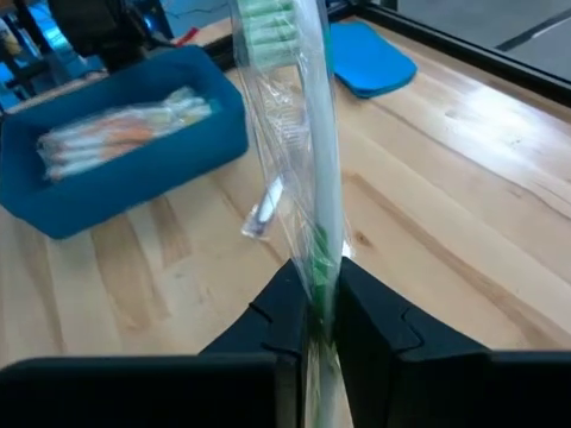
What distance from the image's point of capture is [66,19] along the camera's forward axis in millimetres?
430

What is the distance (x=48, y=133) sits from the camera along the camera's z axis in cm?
47.2

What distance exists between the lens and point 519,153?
371mm

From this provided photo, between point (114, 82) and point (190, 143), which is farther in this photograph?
point (114, 82)

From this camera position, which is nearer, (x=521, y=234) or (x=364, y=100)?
(x=521, y=234)

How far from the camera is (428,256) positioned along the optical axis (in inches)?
12.49

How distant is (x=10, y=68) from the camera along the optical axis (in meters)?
2.152

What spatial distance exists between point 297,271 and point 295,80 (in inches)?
1.73

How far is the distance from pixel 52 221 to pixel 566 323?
1.452 ft

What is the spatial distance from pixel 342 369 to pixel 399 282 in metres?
0.229

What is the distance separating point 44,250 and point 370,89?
40.5cm

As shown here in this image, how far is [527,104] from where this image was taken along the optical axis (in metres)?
0.417

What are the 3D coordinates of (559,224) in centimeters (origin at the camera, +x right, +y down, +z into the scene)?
(22.6, 0.8, 31.4)

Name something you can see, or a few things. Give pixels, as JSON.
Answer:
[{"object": "clear wrapper", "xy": [311, 142]}]

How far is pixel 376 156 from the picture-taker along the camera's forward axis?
40.4 cm

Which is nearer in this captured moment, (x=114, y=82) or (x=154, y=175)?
(x=154, y=175)

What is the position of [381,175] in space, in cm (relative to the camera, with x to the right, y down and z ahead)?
(9.5, -3.9, 38.5)

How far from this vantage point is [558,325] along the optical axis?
0.263 meters
